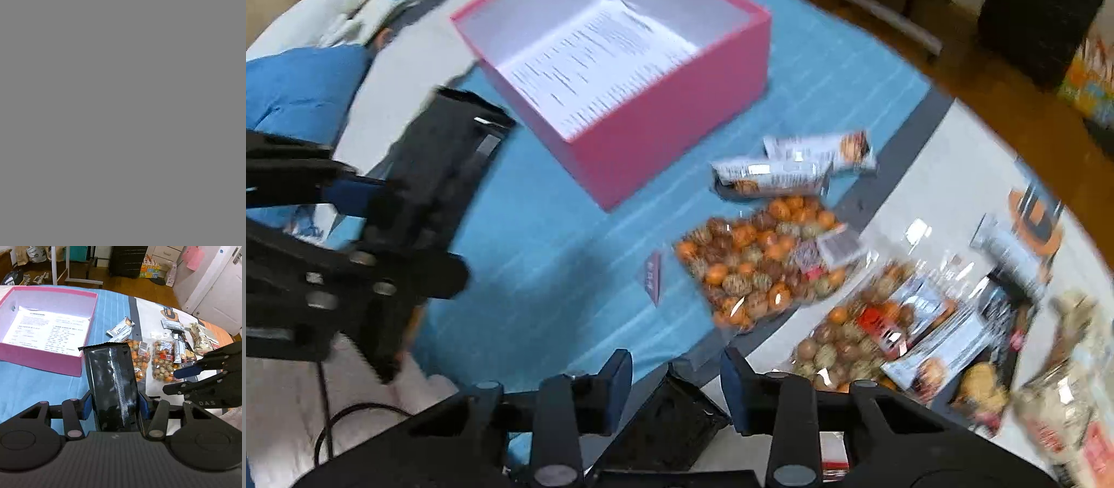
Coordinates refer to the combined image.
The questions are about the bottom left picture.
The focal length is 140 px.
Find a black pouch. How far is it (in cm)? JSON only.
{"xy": [113, 383], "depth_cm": 13.2}
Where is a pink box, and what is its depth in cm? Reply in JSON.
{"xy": [38, 355], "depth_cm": 26.1}
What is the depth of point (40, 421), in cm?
6.5
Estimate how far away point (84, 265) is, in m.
1.392
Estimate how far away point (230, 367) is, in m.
0.127
